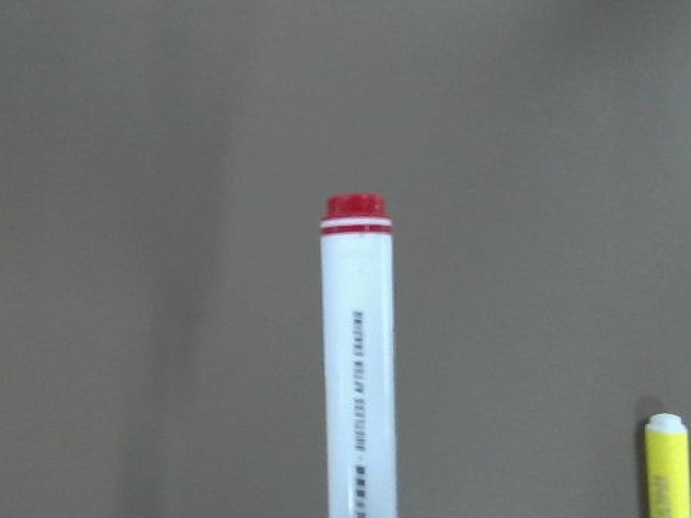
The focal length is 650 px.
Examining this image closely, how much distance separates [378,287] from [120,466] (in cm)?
18.3

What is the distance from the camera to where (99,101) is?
263mm

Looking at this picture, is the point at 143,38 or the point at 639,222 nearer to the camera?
the point at 143,38

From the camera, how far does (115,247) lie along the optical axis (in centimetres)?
26.1

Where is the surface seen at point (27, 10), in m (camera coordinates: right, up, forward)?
(-0.128, 0.100, 0.261)

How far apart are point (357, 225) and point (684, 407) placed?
0.769ft

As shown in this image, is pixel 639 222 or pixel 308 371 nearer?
pixel 308 371

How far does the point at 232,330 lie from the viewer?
0.873ft

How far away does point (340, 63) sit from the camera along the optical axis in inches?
10.88

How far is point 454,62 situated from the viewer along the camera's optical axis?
28.2cm

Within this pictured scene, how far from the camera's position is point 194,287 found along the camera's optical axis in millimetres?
265

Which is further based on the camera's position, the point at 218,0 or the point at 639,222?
the point at 639,222

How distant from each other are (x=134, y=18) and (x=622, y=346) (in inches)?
9.79

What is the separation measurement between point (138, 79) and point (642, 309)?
0.236 meters

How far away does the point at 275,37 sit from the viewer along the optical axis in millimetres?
273

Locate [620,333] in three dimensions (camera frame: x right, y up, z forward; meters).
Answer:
(0.120, -0.033, 0.289)

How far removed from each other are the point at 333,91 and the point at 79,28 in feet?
0.347

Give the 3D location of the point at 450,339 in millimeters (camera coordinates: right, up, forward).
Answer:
(45, -34, 280)

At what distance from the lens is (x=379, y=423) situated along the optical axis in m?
0.124

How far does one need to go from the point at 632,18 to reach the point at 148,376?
0.845 feet

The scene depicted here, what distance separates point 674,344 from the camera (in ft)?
0.960
